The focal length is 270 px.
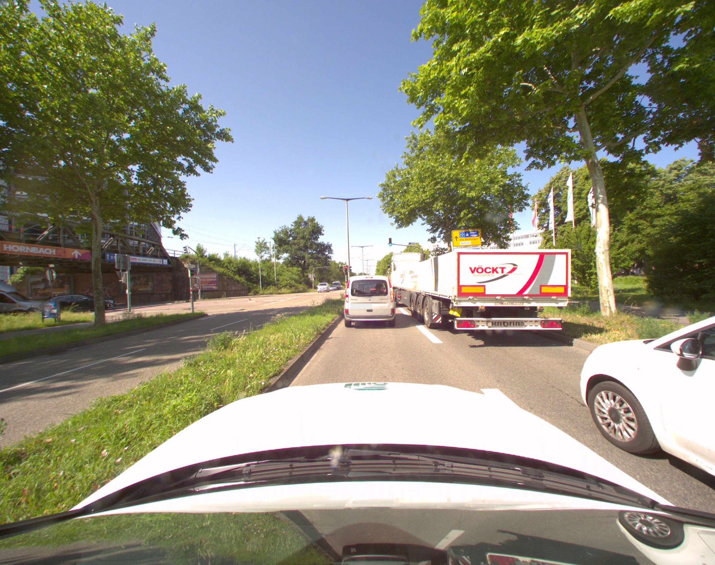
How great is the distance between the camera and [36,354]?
7.43 metres

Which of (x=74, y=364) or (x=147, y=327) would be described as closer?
(x=74, y=364)

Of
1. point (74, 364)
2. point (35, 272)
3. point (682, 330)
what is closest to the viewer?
point (682, 330)

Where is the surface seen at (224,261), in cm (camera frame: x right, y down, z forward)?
(-2441, -339, 4750)

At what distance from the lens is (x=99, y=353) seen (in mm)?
7151

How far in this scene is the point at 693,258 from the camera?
10.8 metres

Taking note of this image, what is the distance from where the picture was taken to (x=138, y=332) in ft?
35.2

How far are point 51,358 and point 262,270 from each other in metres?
48.0

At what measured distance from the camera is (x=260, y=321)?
1195 cm

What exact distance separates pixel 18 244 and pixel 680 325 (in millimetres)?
38286

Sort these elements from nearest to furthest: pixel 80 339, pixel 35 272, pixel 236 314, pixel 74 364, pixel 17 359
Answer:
pixel 74 364
pixel 17 359
pixel 80 339
pixel 236 314
pixel 35 272

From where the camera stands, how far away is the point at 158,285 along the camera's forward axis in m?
39.5

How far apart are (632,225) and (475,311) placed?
21.5 m

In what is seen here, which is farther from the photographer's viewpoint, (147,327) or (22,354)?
(147,327)

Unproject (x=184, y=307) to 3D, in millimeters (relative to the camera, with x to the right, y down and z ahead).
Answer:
(-17188, 2556, 25908)

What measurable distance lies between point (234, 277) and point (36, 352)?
133ft

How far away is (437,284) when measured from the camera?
726 centimetres

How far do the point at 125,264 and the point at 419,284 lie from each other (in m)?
24.4

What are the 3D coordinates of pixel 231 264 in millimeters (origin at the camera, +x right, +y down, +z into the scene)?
(-23188, -2869, 47174)

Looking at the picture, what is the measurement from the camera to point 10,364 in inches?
264

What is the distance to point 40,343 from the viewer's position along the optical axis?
8.04m

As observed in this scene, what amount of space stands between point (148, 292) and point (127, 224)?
2986 cm

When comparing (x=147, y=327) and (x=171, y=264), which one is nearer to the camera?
(x=147, y=327)
